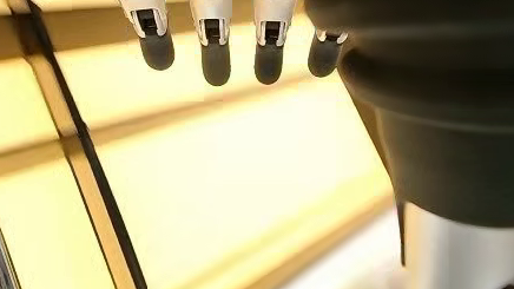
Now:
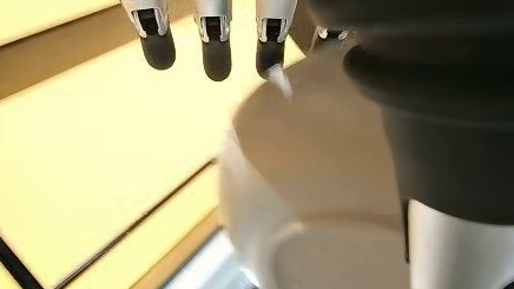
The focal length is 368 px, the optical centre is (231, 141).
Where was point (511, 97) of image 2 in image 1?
on the gripper
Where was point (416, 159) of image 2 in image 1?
on the gripper
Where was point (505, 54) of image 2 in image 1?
on the gripper
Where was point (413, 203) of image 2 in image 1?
on the gripper
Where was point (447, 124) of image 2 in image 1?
on the gripper
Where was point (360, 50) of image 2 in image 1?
on the gripper
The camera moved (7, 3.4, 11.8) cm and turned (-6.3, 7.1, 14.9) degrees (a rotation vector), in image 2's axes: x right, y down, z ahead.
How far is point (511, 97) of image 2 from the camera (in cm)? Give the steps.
Same point in image 1: it moves with the camera, so can't triangulate
Depth ~ 5.1 cm
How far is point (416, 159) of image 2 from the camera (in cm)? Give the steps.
Same point in image 1: it moves with the camera, so can't triangulate
Depth ~ 6.4 cm
